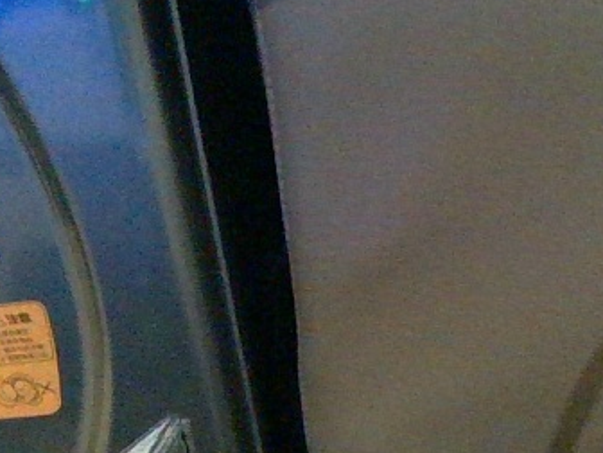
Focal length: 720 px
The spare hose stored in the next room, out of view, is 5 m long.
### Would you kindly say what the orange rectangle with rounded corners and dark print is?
It is a caution label.

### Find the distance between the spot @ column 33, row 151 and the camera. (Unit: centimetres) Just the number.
28.0

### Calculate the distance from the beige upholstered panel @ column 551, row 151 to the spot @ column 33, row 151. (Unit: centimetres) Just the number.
19.3

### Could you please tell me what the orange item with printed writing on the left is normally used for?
Giving safety information

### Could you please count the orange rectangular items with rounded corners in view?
There is one orange rectangular item in view.

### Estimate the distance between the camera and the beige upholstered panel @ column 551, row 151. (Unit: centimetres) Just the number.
26.3

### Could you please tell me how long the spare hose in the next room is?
The spare hose is 5 m long.

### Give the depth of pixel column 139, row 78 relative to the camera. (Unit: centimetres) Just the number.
25.9

